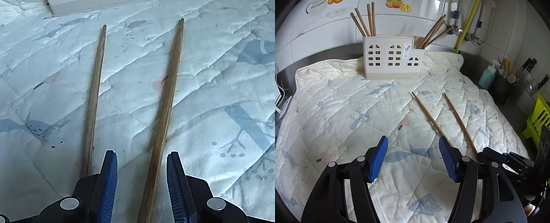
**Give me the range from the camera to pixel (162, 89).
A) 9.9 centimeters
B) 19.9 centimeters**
B)

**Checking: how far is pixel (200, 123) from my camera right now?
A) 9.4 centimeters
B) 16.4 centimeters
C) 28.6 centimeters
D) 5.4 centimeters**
B)

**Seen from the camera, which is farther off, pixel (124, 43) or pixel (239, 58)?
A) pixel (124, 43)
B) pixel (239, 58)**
A)

